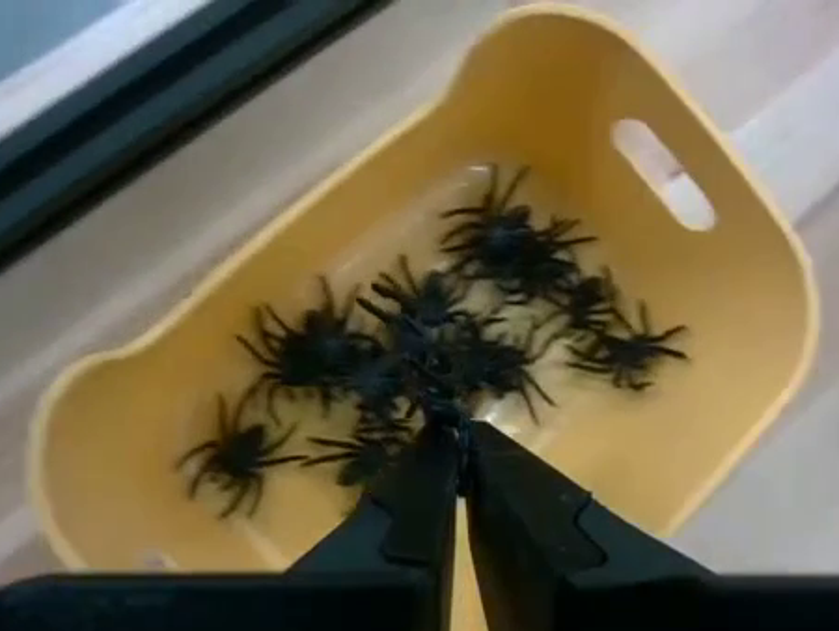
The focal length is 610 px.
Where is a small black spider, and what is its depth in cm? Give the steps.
Pixel: (427, 299)
Edge pixels: (412, 316), (439, 271)
Size in the image = √((439 − 412)² + (316 − 271)²) = 52 px
True size ≈ 1.5 cm
Depth = focal length × true size ÷ size in the image = 610 × 1.5 ÷ 52 = 17.6 cm
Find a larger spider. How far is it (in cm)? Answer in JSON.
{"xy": [312, 353], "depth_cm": 16.4}
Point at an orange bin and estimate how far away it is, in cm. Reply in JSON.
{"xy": [560, 77], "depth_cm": 14.0}
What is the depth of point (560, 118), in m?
0.152
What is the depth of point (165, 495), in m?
0.144
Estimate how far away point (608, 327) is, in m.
0.179
